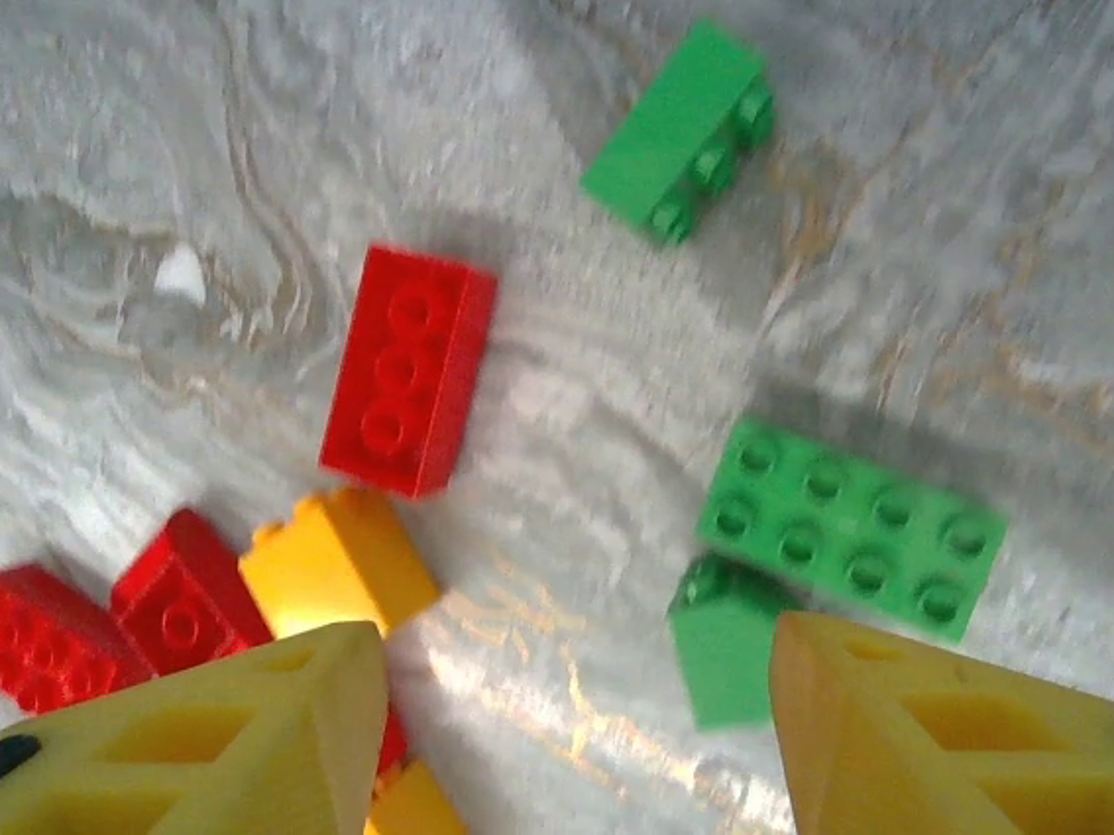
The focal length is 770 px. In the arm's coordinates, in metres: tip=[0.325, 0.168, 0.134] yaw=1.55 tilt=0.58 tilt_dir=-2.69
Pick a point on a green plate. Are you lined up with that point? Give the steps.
Green plate: pixel (853, 529)
Where the gripper would land: (690, 533)
Offset right in the image ~ 0.038 m
Offset up in the image ~ 0.002 m
Image right, in the arm's axes = (cos(yaw), sin(yaw)) = (cos(1.55), sin(1.55)) = (0.021, 1.000)
Image up, in the arm's axes = (-sin(yaw), cos(yaw)) = (-1.000, 0.021)
Move = offset right * image right + offset up * image up = 0.038 * (0.021, 1.000) + 0.002 * (-1.000, 0.021) = (-0.001, 0.038) m
Target = tip + move = (0.325, 0.168) + (-0.001, 0.038) = (0.324, 0.206) m
Distance to move = sqrt((-0.001)**2 + 0.038**2) = 0.038 m
Lined up (within 0.02 m)? 0.038 >= 0.02, so no
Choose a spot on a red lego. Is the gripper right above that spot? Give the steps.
Red lego: pixel (413, 370)
Where the gripper would land: (690, 533)
Offset right in the image ~ -0.073 m
Offset up in the image ~ 0.041 m
Image right, in the arm's axes = (cos(yaw), sin(yaw)) = (cos(1.55), sin(1.55)) = (0.021, 1.000)
Image up, in the arm's axes = (-sin(yaw), cos(yaw)) = (-1.000, 0.021)
Move = offset right * image right + offset up * image up = -0.073 * (0.021, 1.000) + 0.041 * (-1.000, 0.021) = (-0.043, -0.072) m
Target = tip + move = (0.325, 0.168) + (-0.043, -0.072) = (0.282, 0.096) m
Distance to move = sqrt((-0.043)**2 + (-0.072)**2) = 0.084 m
Lined up (within 0.02 m)? 0.084 >= 0.02, so no
